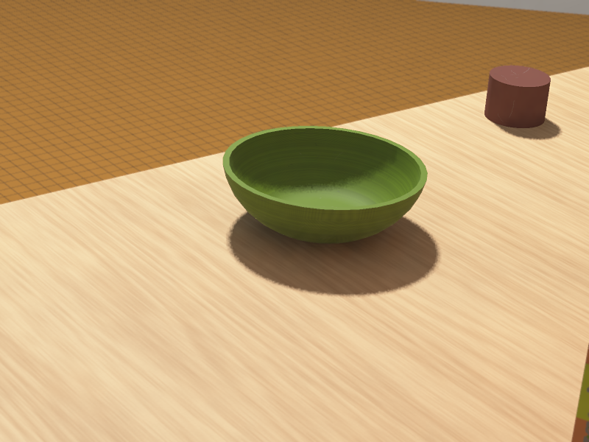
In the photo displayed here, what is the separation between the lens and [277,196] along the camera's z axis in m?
0.708

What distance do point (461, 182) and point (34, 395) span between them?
0.927ft

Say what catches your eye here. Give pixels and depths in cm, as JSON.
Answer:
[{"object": "cylinder", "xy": [517, 96], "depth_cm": 81.2}]

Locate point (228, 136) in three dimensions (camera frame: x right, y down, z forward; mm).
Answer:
(-124, -158, 2773)

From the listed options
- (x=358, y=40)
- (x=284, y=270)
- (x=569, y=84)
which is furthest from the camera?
(x=358, y=40)

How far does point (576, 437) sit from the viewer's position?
0.441 m

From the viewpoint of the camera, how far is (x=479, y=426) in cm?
54.9

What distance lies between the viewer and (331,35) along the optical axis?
3.338 metres

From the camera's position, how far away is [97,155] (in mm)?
2655

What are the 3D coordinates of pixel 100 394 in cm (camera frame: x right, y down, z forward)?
(-7.2, 6.5, 55.2)

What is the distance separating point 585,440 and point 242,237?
267 mm

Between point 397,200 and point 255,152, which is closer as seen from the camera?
point 397,200

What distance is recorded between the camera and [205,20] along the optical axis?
3.373 meters

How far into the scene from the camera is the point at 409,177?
0.696 meters

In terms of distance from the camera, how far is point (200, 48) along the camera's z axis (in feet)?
10.503

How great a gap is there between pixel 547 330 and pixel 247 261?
0.443ft

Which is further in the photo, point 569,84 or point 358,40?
point 358,40

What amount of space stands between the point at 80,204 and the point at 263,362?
6.28 inches
